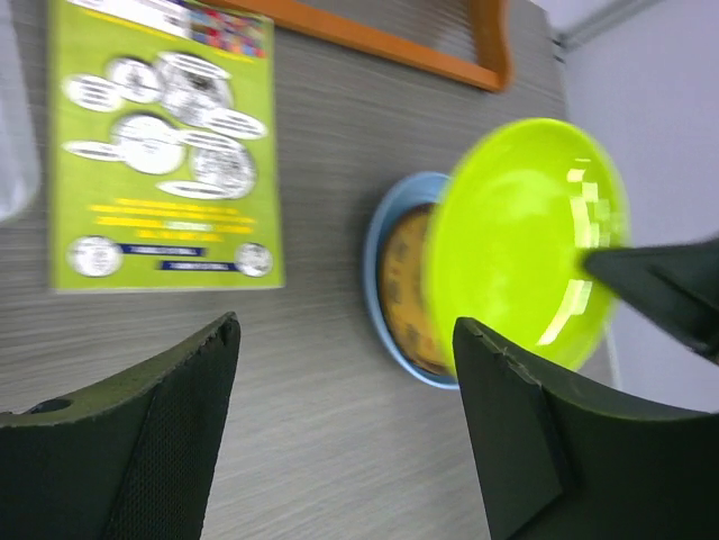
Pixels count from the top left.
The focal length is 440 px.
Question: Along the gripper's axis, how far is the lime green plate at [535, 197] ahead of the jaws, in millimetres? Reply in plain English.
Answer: The along-axis distance from the fingertips to the lime green plate at [535, 197] works out to 115 mm.

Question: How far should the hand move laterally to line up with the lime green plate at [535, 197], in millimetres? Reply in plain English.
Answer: Measured sideways from the fingers, the position of the lime green plate at [535, 197] is 106 mm to the right.

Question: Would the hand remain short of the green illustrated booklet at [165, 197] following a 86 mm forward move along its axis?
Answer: Yes

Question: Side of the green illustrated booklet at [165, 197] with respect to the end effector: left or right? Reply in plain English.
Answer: To reach the green illustrated booklet at [165, 197], the hand has to go left.

